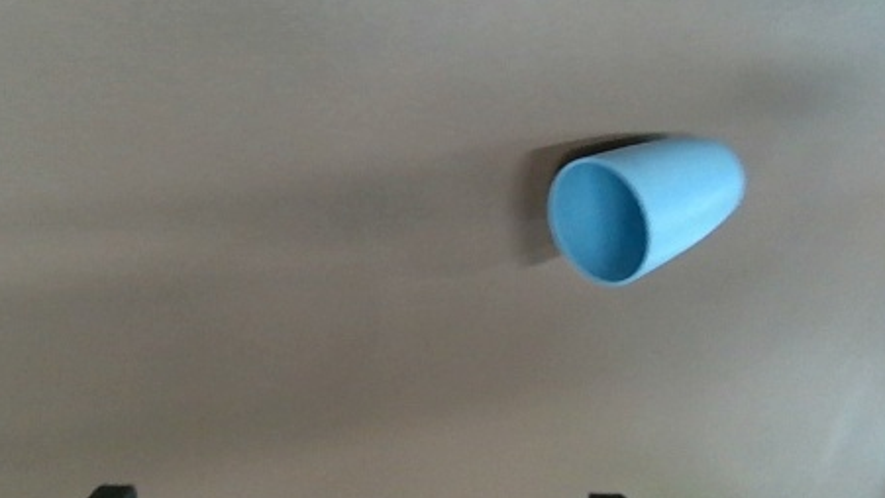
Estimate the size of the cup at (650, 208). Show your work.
Physical span ≈ 12.2 cm
Edge pixels: (551, 233), (744, 185)
Span in pixels = √((744 − 551)² + (233 − 185)²) = 199 px
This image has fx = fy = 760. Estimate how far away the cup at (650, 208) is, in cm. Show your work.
Distance = focal length × physical span / span in pixels = 760 × 12.2 / 199 = 46.6 cm
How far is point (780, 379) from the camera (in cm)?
70.8
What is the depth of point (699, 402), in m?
0.65
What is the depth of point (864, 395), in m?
0.82
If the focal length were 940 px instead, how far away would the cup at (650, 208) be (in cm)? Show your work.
Distance = focal length × physical span / span in pixels = 940 × 12.2 / 199 = 57.6 cm
